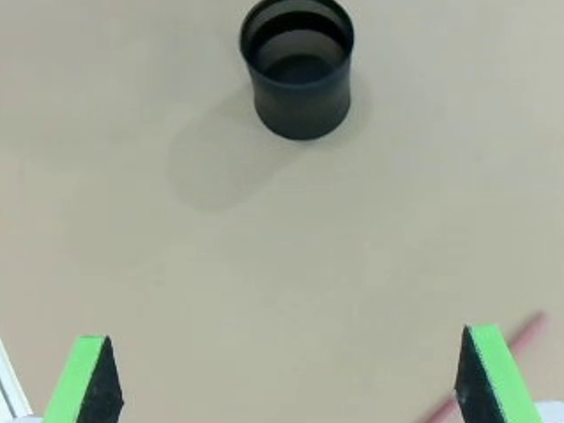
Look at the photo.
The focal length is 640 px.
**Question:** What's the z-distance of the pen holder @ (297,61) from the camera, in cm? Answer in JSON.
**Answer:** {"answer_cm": 51.3}

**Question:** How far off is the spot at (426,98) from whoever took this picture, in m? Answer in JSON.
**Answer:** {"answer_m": 0.531}

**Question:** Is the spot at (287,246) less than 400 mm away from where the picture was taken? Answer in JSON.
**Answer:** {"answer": false}

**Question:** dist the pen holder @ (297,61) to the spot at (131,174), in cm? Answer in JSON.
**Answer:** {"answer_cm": 16.7}

